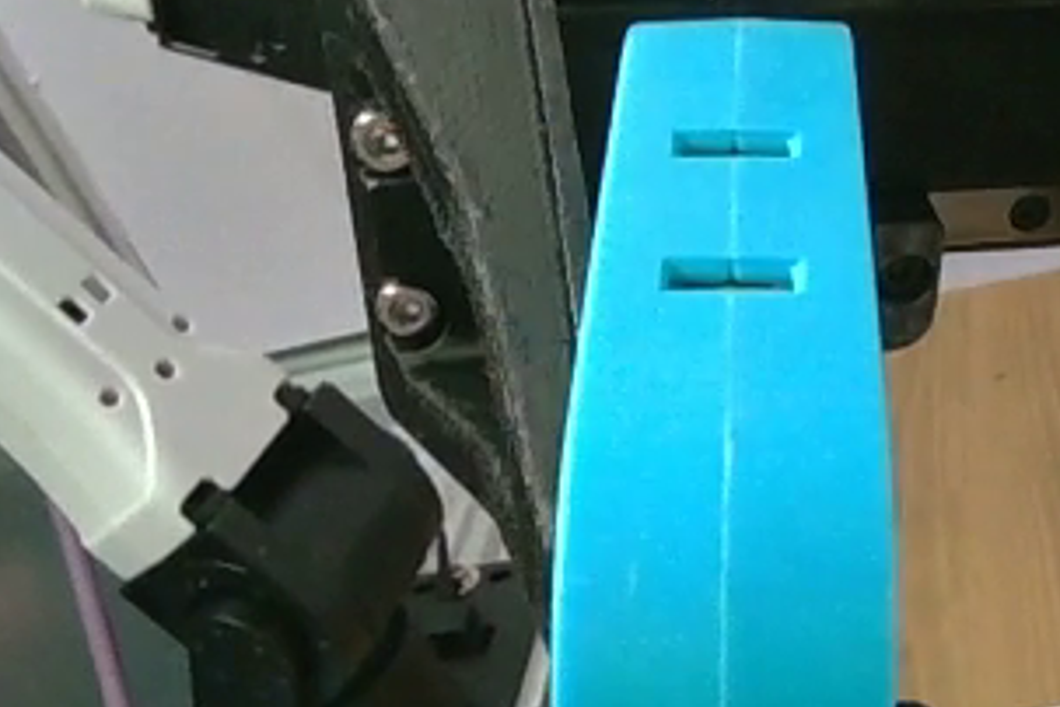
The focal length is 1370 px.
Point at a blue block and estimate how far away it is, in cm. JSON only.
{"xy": [722, 516], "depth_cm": 6.7}
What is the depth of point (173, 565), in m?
0.393
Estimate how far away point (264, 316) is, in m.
0.778
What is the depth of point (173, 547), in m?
0.388
